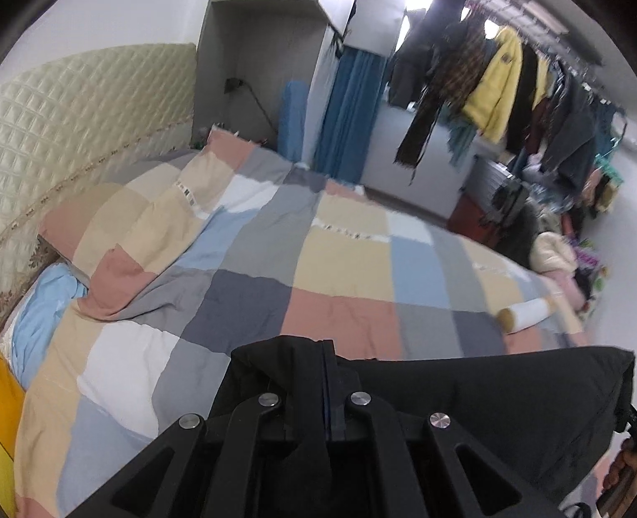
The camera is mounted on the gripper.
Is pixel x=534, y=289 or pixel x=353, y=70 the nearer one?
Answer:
Pixel x=534, y=289.
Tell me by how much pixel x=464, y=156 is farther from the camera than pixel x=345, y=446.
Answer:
~54.6in.
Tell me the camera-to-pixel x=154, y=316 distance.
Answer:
~15.0in.
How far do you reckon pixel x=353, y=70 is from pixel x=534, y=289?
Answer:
~73.0in.
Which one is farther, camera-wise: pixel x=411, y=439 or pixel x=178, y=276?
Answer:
Pixel x=178, y=276.
